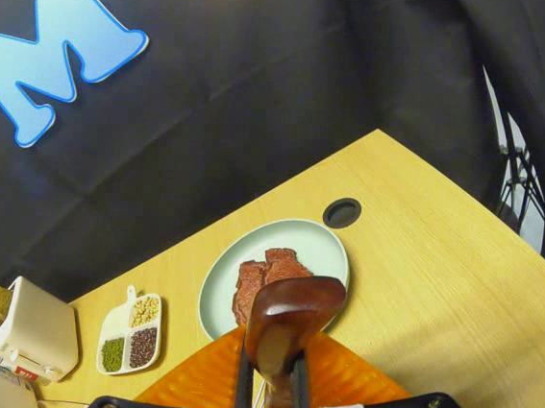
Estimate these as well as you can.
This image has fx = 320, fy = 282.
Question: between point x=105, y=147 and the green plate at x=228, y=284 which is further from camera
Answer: Point x=105, y=147

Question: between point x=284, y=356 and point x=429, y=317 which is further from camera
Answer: Point x=429, y=317

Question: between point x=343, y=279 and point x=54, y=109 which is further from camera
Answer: Point x=54, y=109

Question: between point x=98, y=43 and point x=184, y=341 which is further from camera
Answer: Point x=98, y=43

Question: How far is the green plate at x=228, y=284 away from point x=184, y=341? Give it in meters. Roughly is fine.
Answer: 0.11 meters

